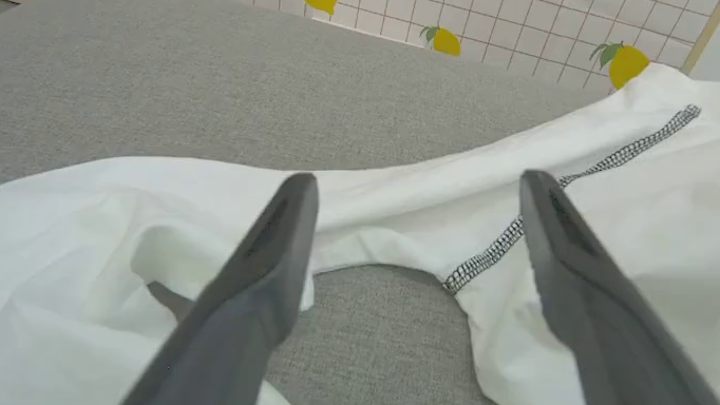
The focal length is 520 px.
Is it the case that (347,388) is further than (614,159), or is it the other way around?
(614,159)

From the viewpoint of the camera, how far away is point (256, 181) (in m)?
0.229

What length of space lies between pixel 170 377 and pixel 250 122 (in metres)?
0.241

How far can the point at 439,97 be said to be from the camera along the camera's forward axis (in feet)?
1.164

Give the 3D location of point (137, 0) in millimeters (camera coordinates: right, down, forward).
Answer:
(-181, -165, 418)

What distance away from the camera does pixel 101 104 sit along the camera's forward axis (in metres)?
0.294

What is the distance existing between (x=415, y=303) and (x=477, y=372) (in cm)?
3.7

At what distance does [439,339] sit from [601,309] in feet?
0.467

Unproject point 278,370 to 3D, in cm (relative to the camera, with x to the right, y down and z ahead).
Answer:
(-2.9, 6.0, 19.5)

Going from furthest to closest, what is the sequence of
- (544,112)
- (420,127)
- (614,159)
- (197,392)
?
(544,112) > (420,127) > (614,159) > (197,392)

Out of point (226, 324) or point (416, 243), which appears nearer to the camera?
point (226, 324)

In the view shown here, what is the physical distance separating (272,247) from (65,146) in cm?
22.3

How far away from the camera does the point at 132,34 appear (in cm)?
36.2

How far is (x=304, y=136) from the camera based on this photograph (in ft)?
0.958

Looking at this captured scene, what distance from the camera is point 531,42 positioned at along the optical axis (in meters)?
0.887

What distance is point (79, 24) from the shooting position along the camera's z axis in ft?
1.209

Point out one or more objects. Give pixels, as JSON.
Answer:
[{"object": "sleeve", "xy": [73, 244]}]

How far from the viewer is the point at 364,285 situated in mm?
224
